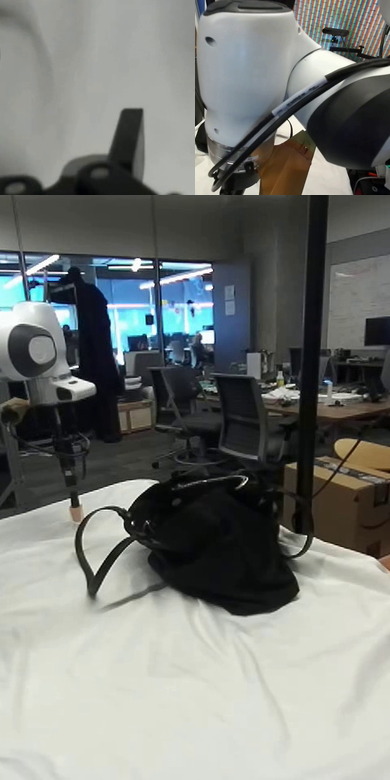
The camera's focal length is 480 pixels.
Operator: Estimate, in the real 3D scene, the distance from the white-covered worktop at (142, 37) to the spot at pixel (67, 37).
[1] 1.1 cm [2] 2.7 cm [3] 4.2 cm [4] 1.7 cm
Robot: 3
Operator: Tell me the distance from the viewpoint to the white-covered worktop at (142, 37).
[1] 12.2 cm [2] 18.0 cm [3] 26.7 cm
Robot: 3
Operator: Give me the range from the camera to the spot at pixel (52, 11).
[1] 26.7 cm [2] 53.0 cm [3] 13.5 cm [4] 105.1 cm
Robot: 1
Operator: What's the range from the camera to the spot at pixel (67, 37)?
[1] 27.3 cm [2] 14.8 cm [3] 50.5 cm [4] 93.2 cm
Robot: 1
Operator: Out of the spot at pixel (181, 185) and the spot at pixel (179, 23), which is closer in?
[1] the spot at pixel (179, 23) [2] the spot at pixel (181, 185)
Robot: 1
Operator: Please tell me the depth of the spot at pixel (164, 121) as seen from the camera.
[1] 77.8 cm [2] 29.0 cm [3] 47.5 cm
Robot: 2
